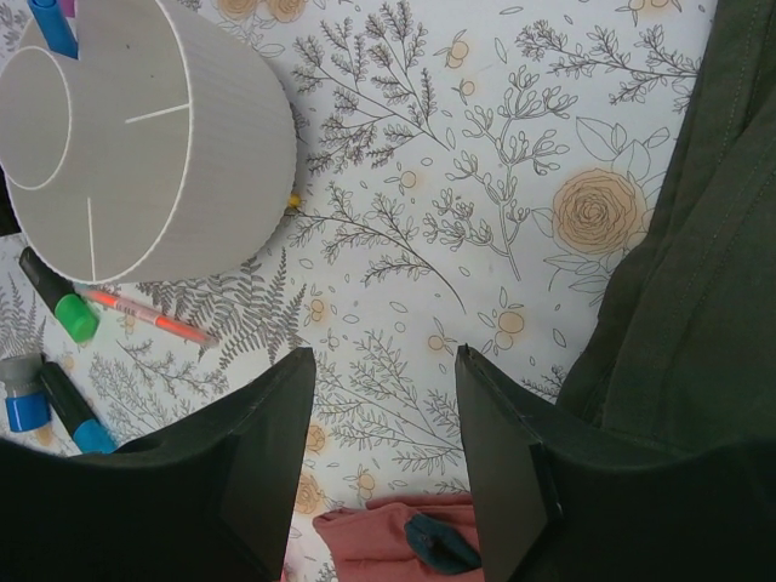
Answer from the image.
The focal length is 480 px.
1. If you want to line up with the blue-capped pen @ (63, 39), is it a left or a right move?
left
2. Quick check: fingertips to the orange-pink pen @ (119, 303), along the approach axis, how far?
14.8 cm
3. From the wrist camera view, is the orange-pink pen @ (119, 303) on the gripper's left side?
yes
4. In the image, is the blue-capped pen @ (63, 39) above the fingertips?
yes
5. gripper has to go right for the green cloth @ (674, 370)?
yes
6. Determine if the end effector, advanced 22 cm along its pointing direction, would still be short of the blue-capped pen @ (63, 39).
no
